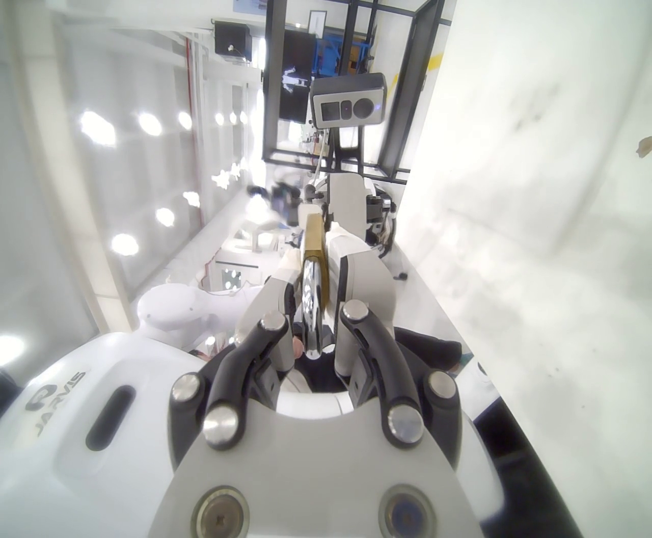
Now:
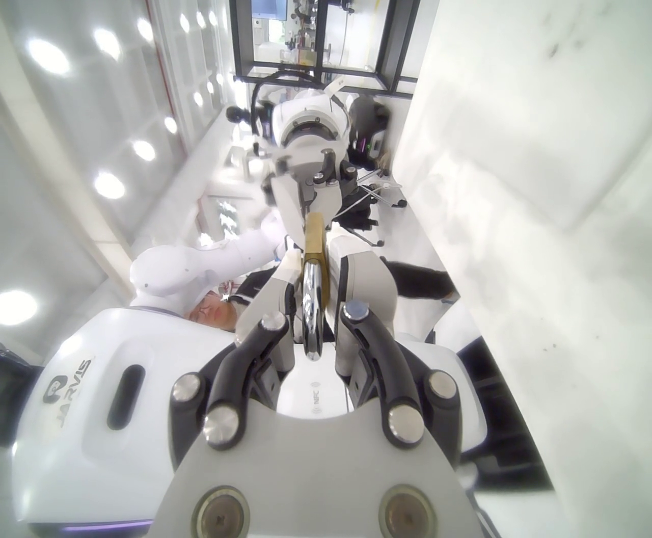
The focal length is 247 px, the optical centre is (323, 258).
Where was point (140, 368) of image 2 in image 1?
[132, 390]
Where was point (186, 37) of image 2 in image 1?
[219, 129]
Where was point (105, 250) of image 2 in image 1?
[104, 305]
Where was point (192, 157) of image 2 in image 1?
[207, 226]
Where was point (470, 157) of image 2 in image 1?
[460, 212]
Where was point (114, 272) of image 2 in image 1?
[106, 328]
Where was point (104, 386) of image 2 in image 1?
[92, 401]
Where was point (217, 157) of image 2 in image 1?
[230, 228]
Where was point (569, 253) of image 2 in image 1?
[554, 276]
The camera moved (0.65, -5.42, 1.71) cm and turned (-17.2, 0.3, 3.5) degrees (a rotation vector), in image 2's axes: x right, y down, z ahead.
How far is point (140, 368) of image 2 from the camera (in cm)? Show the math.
Same point in image 1: (132, 390)
Lens distortion: too large to triangulate
Depth by eye ≈ 28.4 cm
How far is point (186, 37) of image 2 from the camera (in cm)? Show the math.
Same point in image 1: (219, 129)
Lens distortion: too large to triangulate
Depth by eye ≈ 404.8 cm
